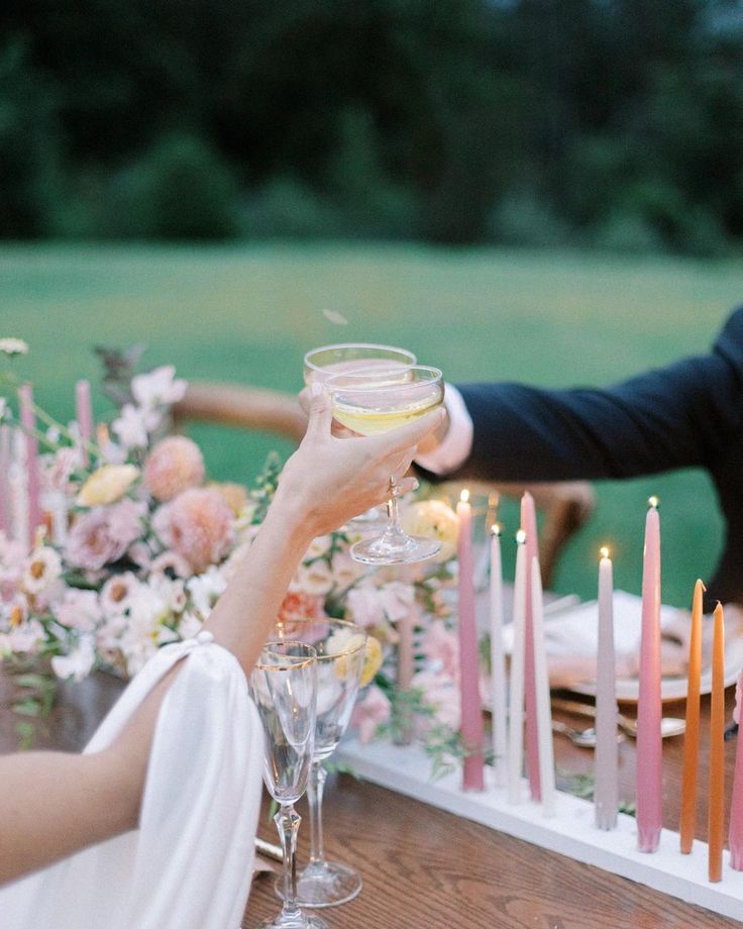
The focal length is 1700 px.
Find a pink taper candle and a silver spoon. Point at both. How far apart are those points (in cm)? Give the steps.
Pink taper candle: pixel (648, 691), depth ≈ 135.4 cm
Silver spoon: pixel (623, 721), depth ≈ 156.6 cm
Offset in the image plane ≈ 5.7 cm
Depth offset = 156.6 − 135.4 = 21.2 cm
Distance = √(offset in the image plane² + depth offset²) = √(5.7² + 21.2²) = 22.0 cm
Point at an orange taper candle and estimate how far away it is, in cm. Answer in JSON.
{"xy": [717, 750], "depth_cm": 131.5}
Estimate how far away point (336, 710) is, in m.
1.349
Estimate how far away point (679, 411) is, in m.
2.238
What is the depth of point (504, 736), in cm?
146.0
